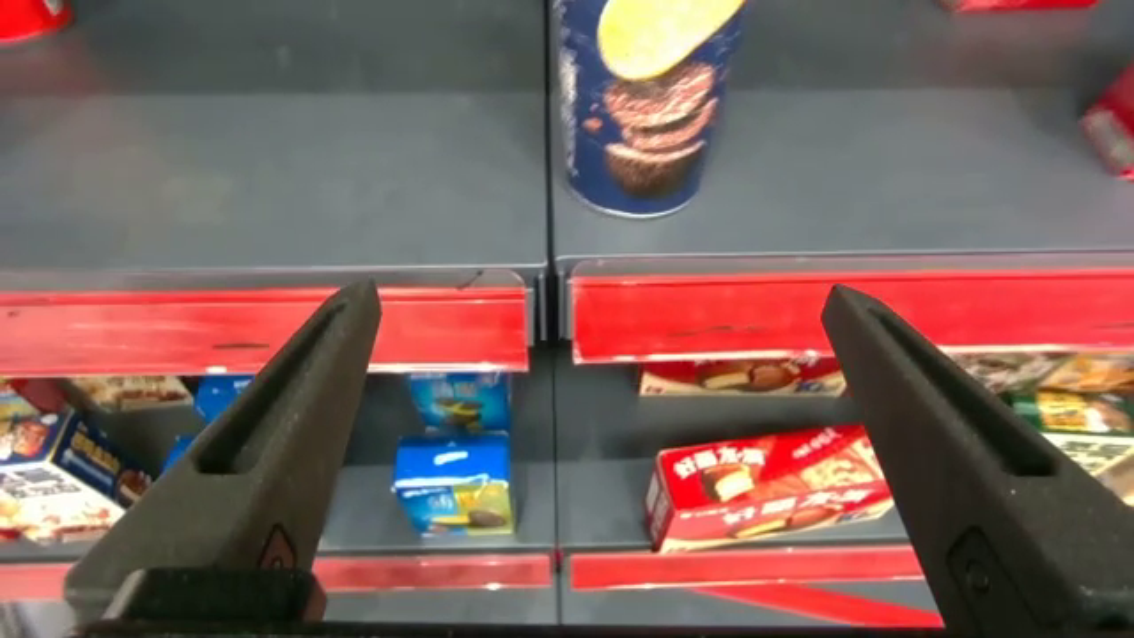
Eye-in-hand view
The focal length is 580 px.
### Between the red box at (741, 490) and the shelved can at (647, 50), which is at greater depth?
The red box

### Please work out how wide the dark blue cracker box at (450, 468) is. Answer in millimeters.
96 millimetres

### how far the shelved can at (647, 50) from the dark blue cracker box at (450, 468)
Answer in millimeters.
377 millimetres

